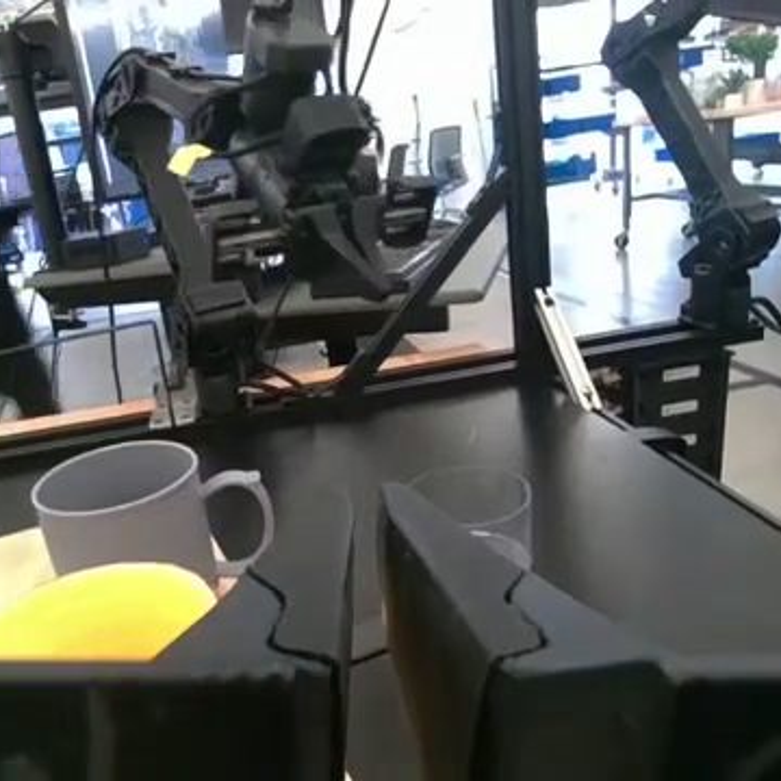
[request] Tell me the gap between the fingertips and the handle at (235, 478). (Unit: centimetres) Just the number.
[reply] 27.0
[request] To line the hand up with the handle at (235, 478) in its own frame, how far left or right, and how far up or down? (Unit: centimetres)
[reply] left by 4.6 and down by 11.3
